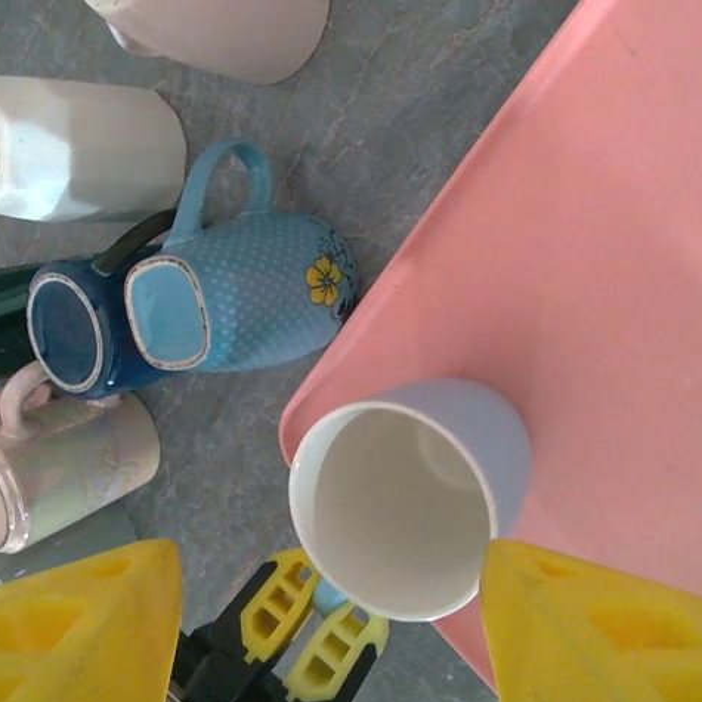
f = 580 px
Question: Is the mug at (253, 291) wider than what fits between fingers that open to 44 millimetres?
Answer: yes

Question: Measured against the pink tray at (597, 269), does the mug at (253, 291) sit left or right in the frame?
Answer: left

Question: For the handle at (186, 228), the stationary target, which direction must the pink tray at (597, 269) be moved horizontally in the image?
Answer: left

